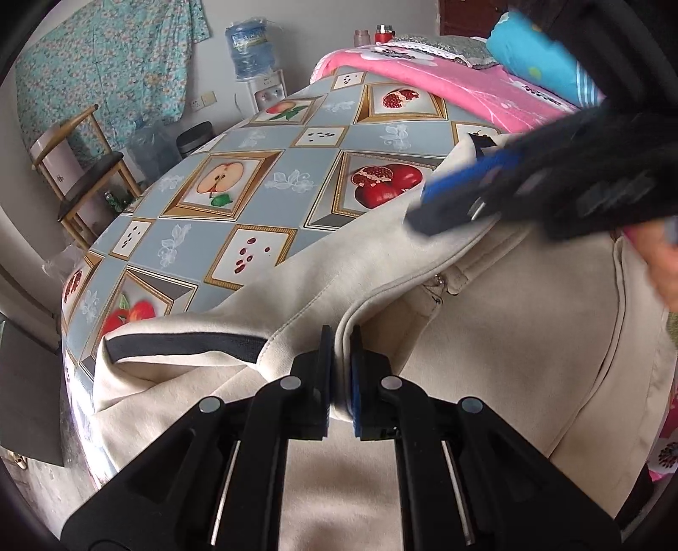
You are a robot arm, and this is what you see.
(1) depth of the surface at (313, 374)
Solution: It's 3 inches away.
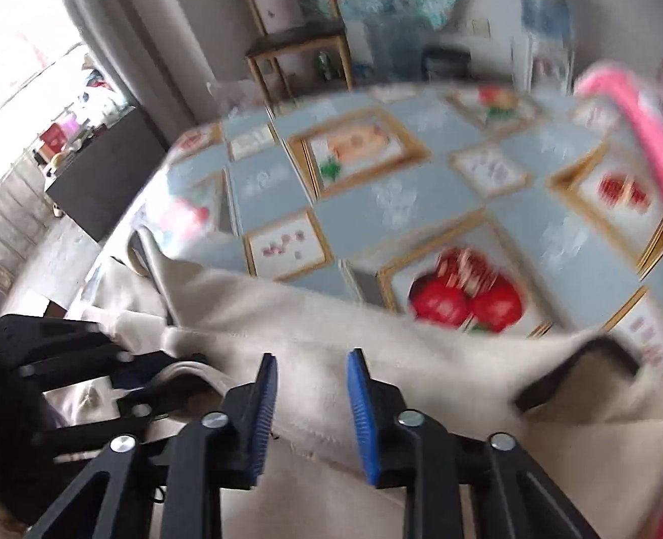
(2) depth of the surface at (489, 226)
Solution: It's 9 inches away.
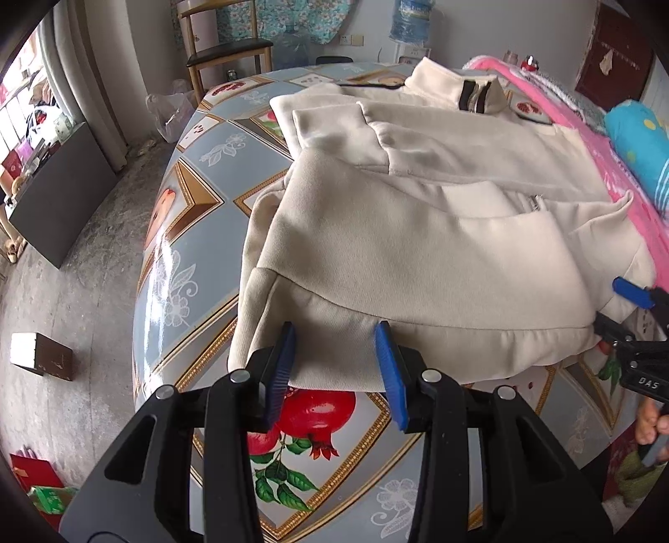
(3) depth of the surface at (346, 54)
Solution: It's 53 inches away.
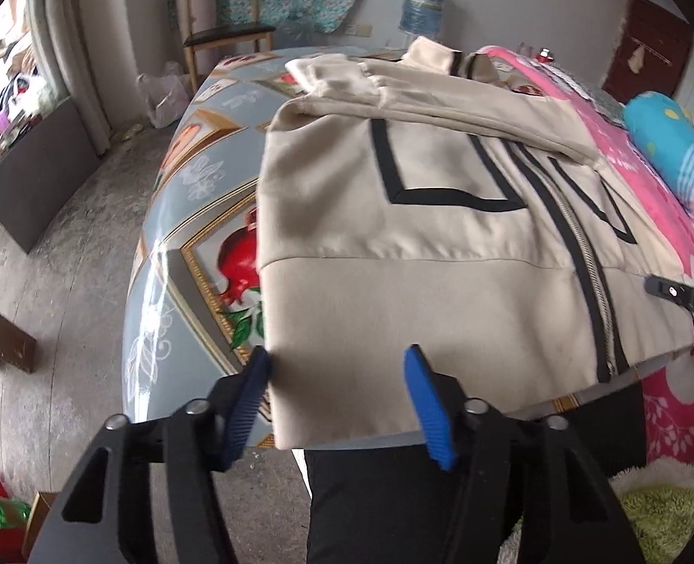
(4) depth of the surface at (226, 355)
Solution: It's 5 inches away.
